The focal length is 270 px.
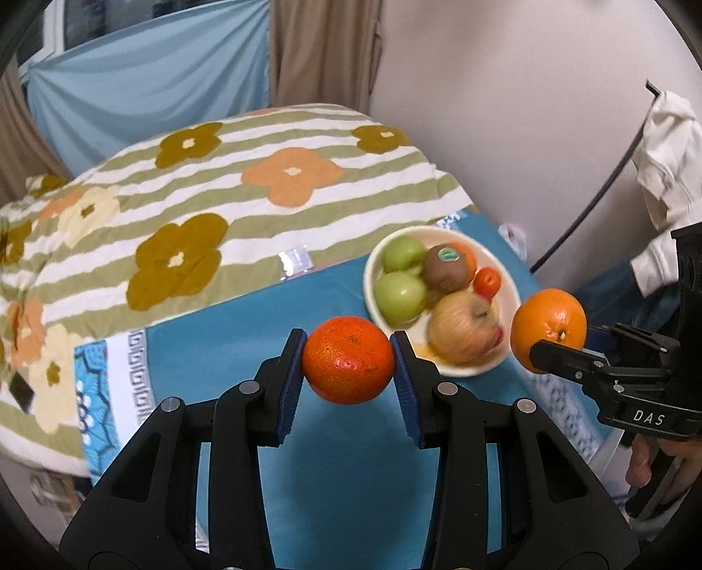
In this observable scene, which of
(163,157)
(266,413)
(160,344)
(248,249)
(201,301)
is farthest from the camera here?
(163,157)

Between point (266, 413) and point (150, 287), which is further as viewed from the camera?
point (150, 287)

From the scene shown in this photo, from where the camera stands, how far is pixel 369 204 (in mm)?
696

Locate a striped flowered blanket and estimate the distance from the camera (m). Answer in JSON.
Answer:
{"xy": [220, 197], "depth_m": 0.642}

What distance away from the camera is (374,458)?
0.203m

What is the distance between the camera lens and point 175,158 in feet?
2.443

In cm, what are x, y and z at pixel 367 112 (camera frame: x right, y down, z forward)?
(9.9, -84.0, 128.9)

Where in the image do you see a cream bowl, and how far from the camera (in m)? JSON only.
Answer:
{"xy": [505, 281], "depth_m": 0.314}

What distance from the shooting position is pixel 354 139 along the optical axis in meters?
0.907

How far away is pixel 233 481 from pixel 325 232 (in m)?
0.606

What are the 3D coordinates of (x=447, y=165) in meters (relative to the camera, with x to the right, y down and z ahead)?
(0.405, -0.422, 1.008)

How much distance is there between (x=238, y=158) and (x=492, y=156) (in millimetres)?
860

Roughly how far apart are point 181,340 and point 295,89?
128.5 cm

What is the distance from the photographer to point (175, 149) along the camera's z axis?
0.768 m

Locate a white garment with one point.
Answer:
(667,167)

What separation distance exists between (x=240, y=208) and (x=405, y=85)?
3.059ft

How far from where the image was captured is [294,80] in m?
1.049

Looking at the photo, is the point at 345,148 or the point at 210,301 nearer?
the point at 210,301

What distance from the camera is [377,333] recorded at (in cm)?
10.8

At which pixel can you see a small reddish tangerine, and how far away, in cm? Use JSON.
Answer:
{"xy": [349, 358], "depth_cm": 9.6}

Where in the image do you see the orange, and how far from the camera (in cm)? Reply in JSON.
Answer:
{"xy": [549, 325], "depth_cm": 13.4}

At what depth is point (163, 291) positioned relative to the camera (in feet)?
1.547
